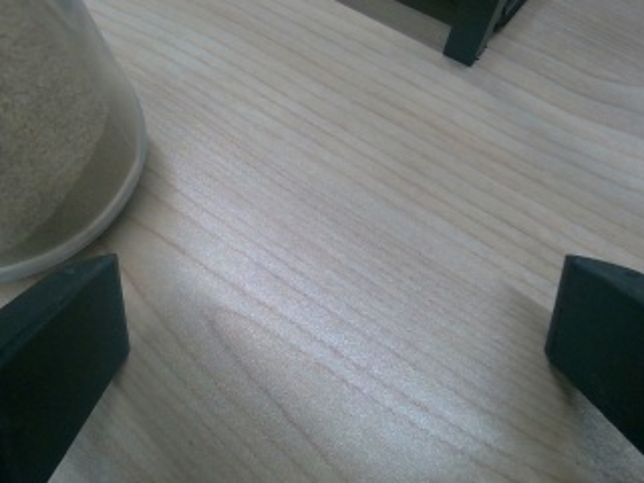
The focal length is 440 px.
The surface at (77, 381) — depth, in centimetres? Maybe 7.0 cm.
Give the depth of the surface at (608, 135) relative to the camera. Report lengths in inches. About 5.8 in from the camera.
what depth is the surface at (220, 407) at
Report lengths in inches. It's about 4.0 in away.
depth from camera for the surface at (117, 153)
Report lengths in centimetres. 10.9 cm from the camera.
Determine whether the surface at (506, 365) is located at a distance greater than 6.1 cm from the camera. Yes.
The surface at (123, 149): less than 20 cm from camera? Yes.
